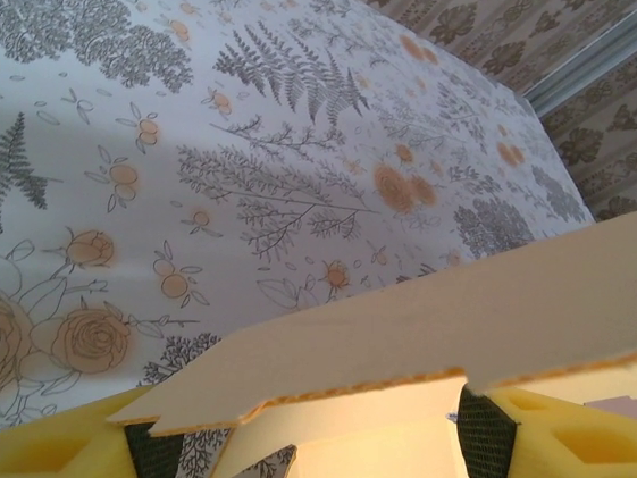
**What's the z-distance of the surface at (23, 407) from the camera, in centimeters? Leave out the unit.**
14.9

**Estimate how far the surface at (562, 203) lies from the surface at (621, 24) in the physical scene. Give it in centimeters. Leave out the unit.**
33.6

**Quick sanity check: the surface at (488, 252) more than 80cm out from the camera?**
nope

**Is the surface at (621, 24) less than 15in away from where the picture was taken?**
nope

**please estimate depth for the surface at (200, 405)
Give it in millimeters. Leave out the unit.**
75

